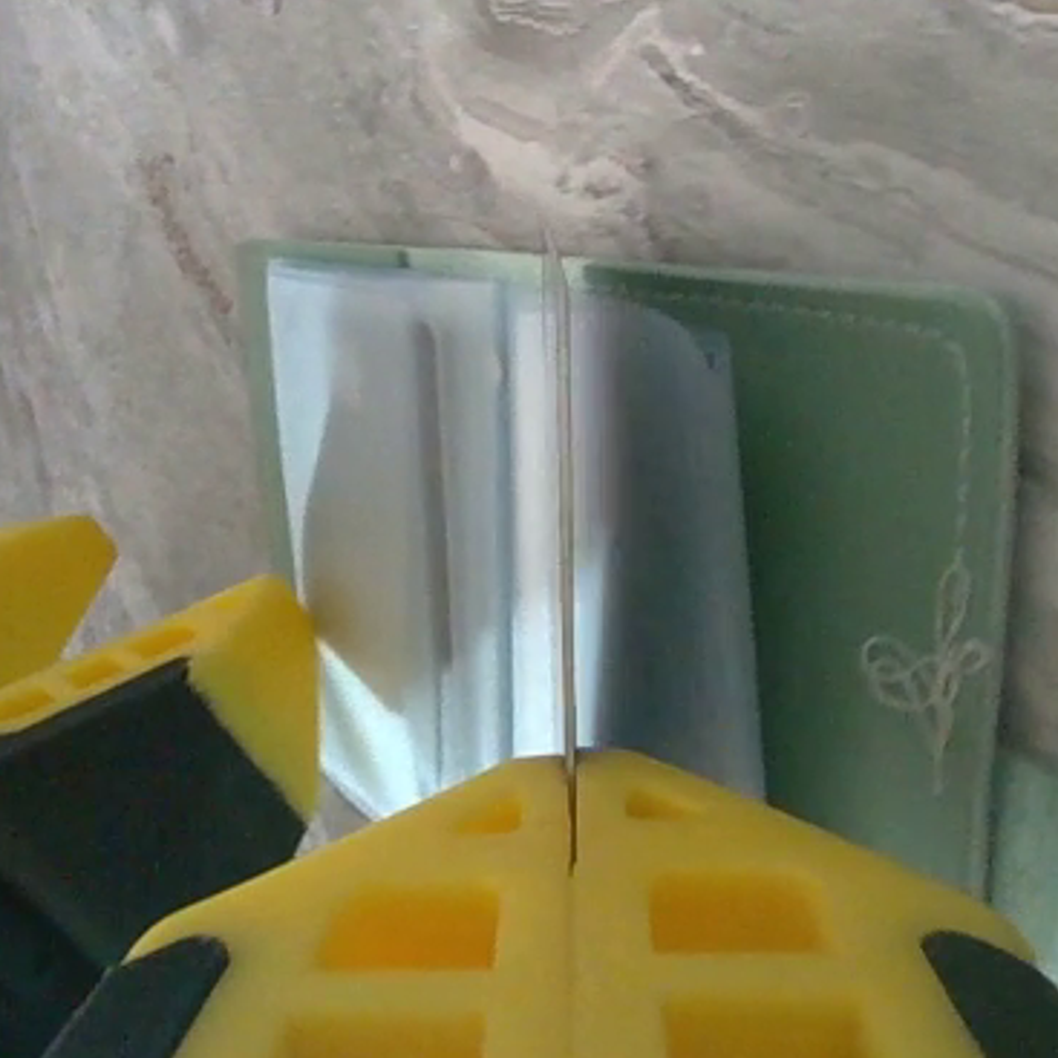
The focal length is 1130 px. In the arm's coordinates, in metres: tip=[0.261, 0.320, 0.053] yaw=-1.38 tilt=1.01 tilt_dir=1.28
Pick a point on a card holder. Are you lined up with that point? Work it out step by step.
Card holder: pixel (846, 500)
Going straight down, the gripper lands at: (857, 721)
Gap right in the image ≈ -0.001 m
Gap up in the image ≈ 0.023 m
Image right, in the arm's axes = (cos(yaw), sin(yaw)) = (cos(-1.38), sin(-1.38)) = (0.190, -0.982)
Image up, in the arm's axes = (-sin(yaw), cos(yaw)) = (0.982, 0.190)
Move = gap right · image right + gap up · image up = -0.001 · (0.190, -0.982) + 0.023 · (0.982, 0.190) = (0.022, 0.005) m
New position = tip + move = (0.261, 0.320) + (0.022, 0.005) = (0.283, 0.325) m
Distance to move = √(0.022² + 0.005²) = 0.023 m
Lined up (within 0.02 m)? 0.023 ≥ 0.02, so no
